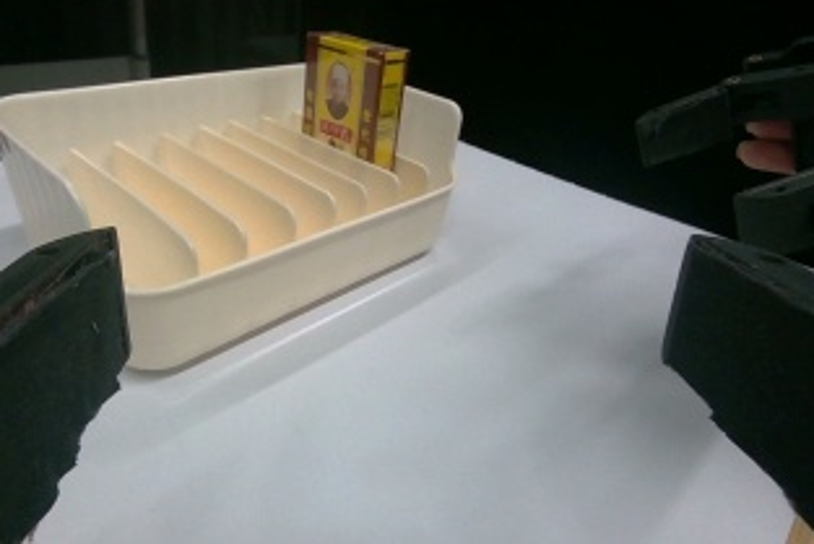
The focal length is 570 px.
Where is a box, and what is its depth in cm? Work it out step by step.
Position in the image: (357, 68)
Edges: (344, 148), (359, 37)
Size in the image = √((359 - 344)² + (148 - 37)²) = 112 px
Real size ≈ 6.3 cm
Depth = focal length · real size / size in the image = 570 · 6.3 / 112 = 32.1 cm
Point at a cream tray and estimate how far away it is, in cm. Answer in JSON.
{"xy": [261, 219], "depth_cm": 27.9}
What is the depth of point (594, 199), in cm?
47.9
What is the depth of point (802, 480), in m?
0.066
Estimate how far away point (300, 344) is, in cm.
27.8
